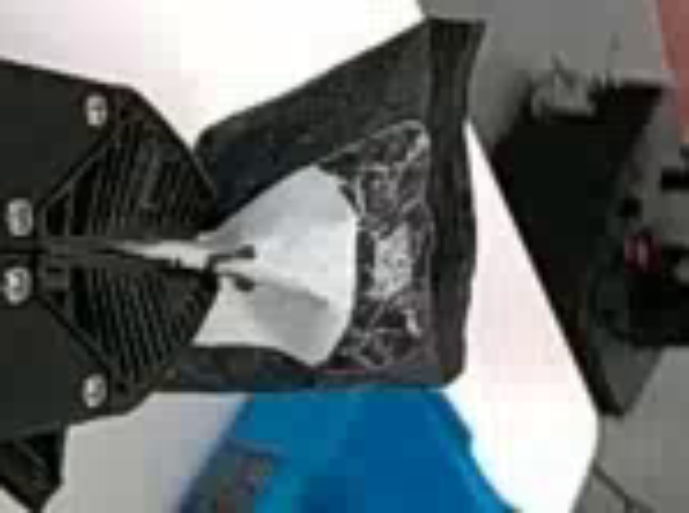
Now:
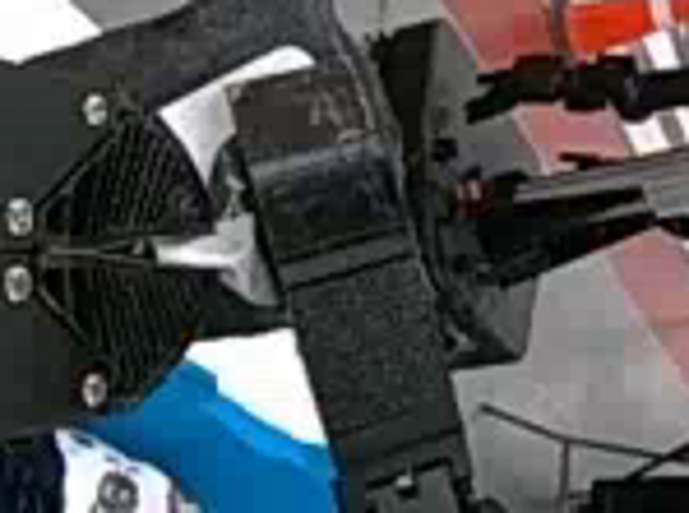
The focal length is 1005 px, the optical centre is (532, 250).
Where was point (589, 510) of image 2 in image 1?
out of view
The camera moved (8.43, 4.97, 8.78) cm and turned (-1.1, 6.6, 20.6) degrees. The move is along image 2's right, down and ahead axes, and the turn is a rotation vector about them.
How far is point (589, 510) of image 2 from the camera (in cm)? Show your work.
Same point in image 1: out of view, so can't triangulate
Depth ~ 285.8 cm
